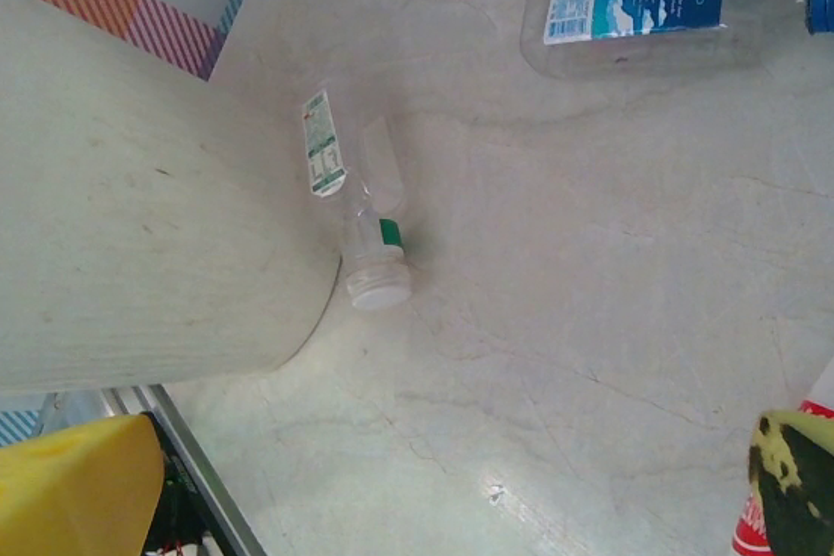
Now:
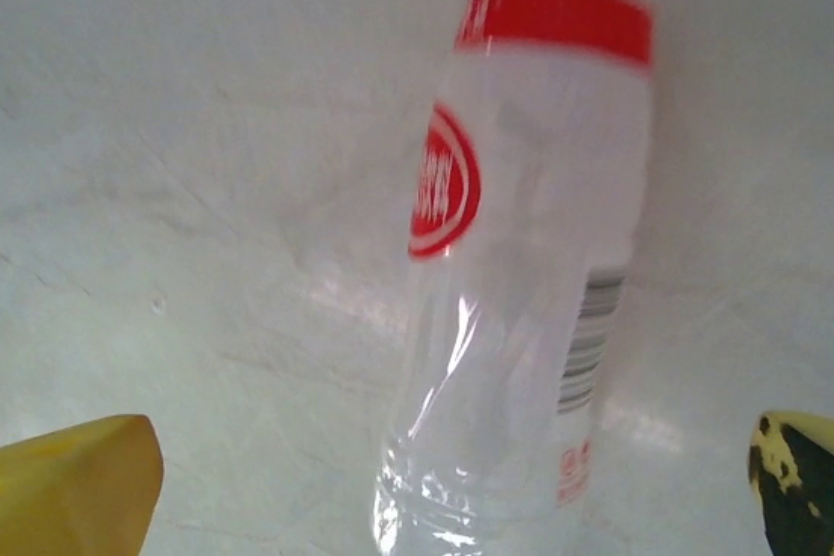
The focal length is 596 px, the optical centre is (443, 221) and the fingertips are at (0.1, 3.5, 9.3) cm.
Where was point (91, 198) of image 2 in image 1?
[470, 406]
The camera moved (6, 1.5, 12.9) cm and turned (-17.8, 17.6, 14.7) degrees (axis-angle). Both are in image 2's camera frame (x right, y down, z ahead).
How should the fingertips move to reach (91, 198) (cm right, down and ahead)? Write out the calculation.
In image 1: (470, 406)
Lens distortion: small
Without the rotation = (470, 406) rotated by (17.8, -17.6, -14.7) degrees = (309, 229)
Parallax in x = 309 - 91 = 218 px
Pixels from centre = 309 - 443 = -134 px
Depth = (focal length · move right - pixels from centre · move ahead) / parallax = (596 · 6 - (-134) · 12.9) / 218 = (3576 - (-1728.6)) / 218 = 5304.6 / 218 = 24.3 cm
Right of the camera ≈ -14.5 cm
Down from the camera ≈ -0.9 cm
From the fingertips = (right, down, depth) - fingertips = (-14.5, -0.9, 24.3) - (0.1, 3.5, 9.3) = (-14.6, -4.4, 15.0) cm
Would the fingertips close on that exact spot? no
